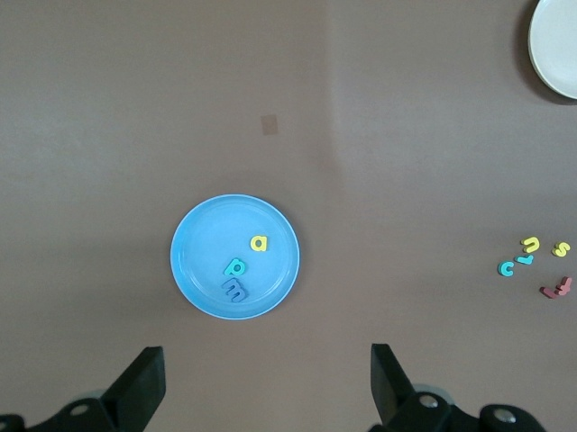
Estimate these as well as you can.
* **the blue plate seen at (198, 262) depth value:** 55.5 cm
* **distance from camera to the spot at pixel (432, 39):** 53.8 cm
* **the spot at pixel (413, 371) camera range:** 59.9 cm
* **camera depth of the spot at pixel (310, 410):** 59.9 cm
* **the spot at pixel (36, 252) z-depth:** 54.9 cm
* **depth reading for the spot at pixel (563, 119):** 56.1 cm
